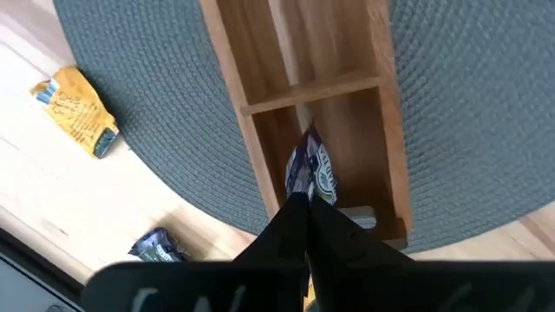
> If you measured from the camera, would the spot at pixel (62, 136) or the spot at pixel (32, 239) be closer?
When the spot at pixel (62, 136) and the spot at pixel (32, 239) are compared by distance to the camera, the closer is the spot at pixel (62, 136).
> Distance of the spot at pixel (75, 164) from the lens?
The image puts the spot at pixel (75, 164) at a depth of 25.7 cm.
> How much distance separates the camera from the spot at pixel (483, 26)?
The distance from the camera to the spot at pixel (483, 26) is 14.7 cm.
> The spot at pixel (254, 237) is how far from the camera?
The spot at pixel (254, 237) is at a depth of 24.4 cm.
